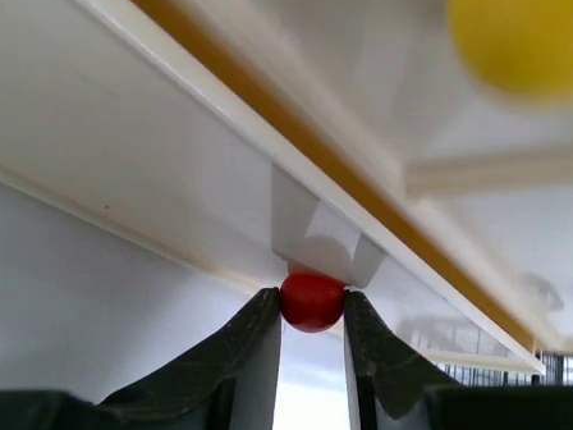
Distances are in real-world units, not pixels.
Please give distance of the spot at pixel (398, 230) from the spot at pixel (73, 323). Approx. 8.6 centimetres
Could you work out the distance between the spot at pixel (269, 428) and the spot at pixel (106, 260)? Approx. 6.3 centimetres
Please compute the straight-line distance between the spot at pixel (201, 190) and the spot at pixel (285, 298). Approx. 5.3 centimetres
